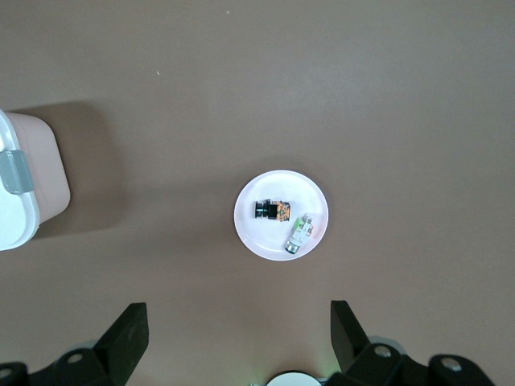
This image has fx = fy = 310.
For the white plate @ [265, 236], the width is 18cm.
